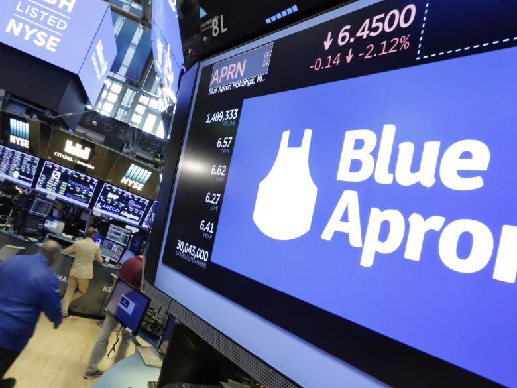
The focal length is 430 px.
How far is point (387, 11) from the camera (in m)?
1.59
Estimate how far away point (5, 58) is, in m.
6.37
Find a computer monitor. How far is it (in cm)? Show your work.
Position in the image: (127, 305)
Edges: (117, 278), (136, 333)
Size in pixels = √((136 - 117)² + (333 - 278)²) = 58 px
Real size ≈ 41.6 cm
Distance = focal length · real size / size in pixels = 430 · 41.6 / 58 = 308.4 cm
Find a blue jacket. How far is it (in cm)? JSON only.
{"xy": [16, 300], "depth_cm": 328.6}
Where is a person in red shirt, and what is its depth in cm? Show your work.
Position in the image: (112, 322)
Edges: (95, 377), (142, 245)
Size in pixels = √((142 - 95)² + (377 - 245)²) = 140 px
Real size ≈ 157.6 cm
Distance = focal length · real size / size in pixels = 430 · 157.6 / 140 = 484.1 cm
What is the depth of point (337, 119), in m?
1.63
